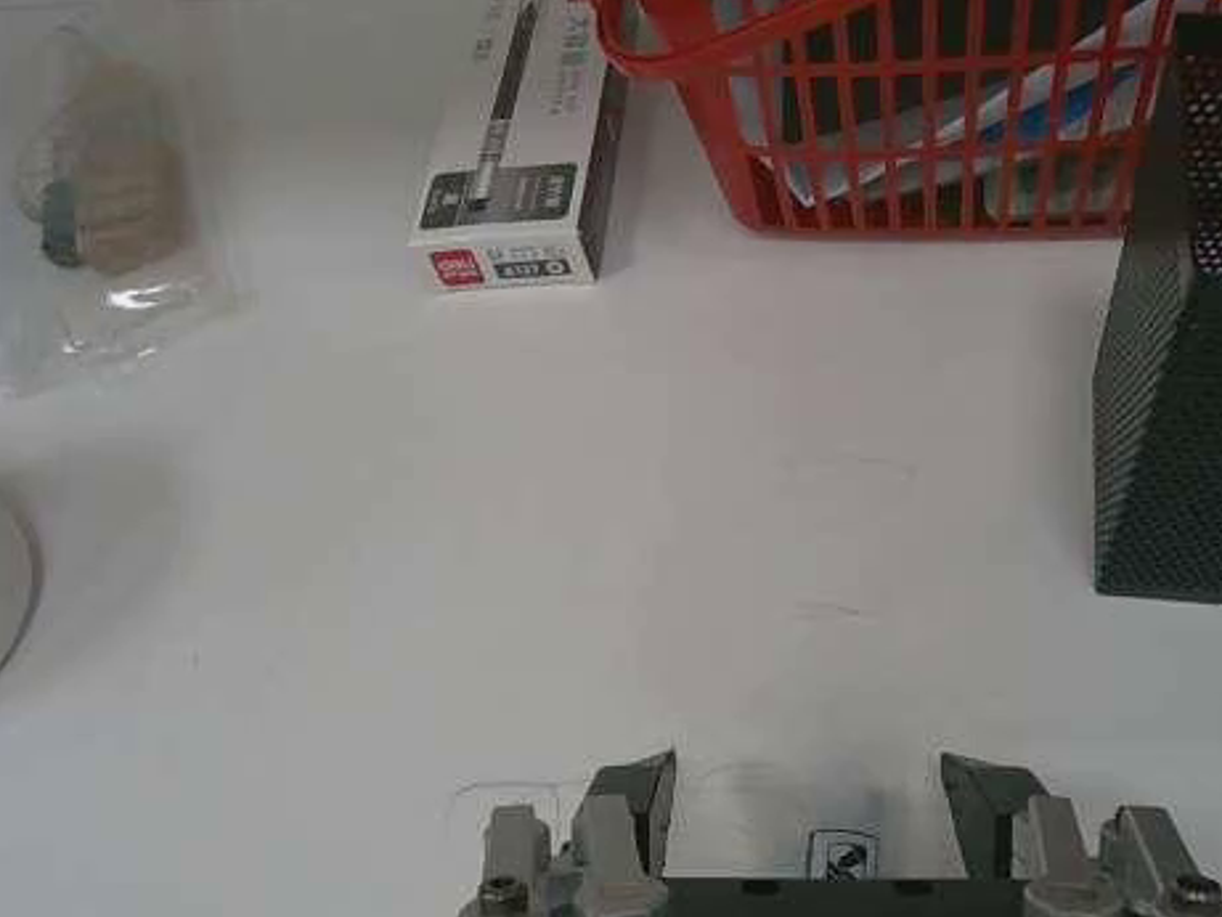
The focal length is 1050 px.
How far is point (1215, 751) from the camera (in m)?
0.236
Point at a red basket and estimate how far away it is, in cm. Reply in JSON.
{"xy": [894, 72], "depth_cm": 26.3}
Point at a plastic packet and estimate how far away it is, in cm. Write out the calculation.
Pixel: (112, 266)
Edge pixels: (2, 199), (200, 176)
Size in the image = √((200 − 2)² + (199 − 176)²) = 199 px
True size ≈ 6.9 cm
Distance = focal length × true size ÷ size in the image = 1050 × 6.9 ÷ 199 = 36.4 cm
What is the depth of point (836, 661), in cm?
25.9
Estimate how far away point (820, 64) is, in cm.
26.4
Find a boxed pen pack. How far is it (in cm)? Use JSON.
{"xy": [512, 210], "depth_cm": 32.5}
